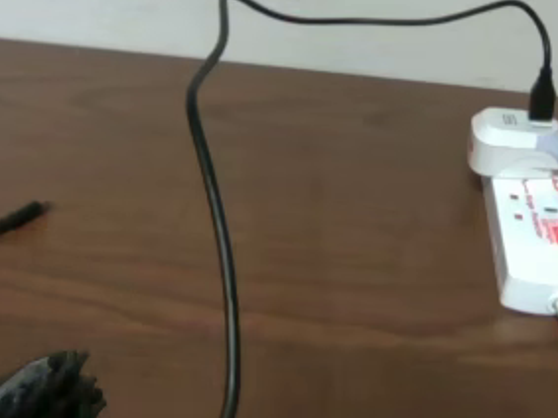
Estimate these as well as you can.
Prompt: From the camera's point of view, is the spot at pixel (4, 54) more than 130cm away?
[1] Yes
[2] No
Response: [2]

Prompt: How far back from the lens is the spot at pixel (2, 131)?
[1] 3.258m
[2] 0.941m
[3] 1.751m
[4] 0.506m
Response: [4]

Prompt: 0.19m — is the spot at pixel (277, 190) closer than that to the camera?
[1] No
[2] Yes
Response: [1]

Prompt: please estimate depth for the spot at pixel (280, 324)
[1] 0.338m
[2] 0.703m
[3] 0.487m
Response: [1]

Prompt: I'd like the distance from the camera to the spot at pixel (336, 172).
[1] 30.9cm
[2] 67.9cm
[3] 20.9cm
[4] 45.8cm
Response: [4]

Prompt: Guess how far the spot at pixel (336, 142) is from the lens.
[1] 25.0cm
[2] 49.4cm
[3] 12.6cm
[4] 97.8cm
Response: [2]

